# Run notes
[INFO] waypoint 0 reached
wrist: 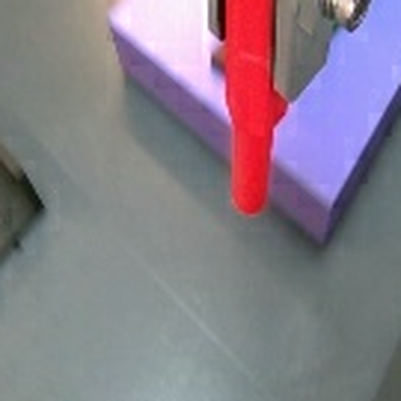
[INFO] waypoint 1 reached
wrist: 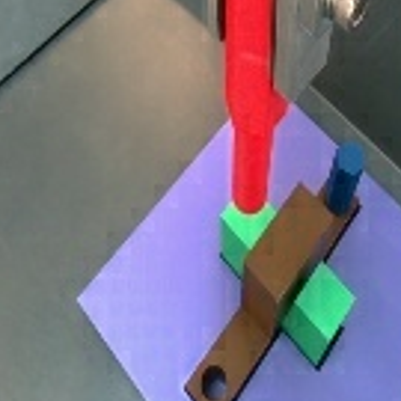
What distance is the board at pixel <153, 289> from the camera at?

Around 38.3 cm

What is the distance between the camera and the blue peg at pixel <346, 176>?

Around 33.9 cm

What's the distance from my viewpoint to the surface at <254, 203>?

Around 18.6 cm

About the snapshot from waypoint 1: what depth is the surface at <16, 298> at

Around 44.5 cm

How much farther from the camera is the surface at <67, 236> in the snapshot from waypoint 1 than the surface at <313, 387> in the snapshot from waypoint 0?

13.5 cm

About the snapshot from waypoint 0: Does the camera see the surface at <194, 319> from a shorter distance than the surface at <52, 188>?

Yes

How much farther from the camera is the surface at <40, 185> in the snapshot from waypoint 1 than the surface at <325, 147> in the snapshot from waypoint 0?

14.8 cm

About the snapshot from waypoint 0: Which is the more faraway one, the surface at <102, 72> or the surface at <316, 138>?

The surface at <102, 72>

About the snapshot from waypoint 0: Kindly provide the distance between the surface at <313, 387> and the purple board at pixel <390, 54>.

Around 20.3 cm

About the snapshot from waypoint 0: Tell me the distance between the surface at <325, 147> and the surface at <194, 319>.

Around 13.6 cm

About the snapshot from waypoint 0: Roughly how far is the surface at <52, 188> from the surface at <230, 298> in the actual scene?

Around 17.1 cm

